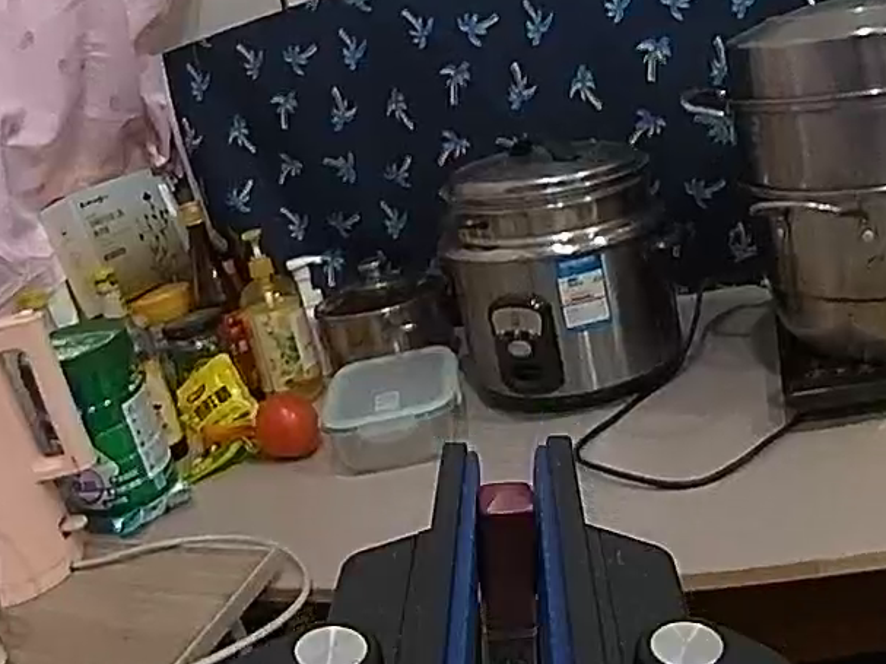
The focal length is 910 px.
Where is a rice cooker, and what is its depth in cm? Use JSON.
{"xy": [556, 234], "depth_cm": 92.6}
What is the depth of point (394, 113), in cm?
123.5
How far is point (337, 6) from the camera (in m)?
1.203
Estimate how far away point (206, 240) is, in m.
1.186
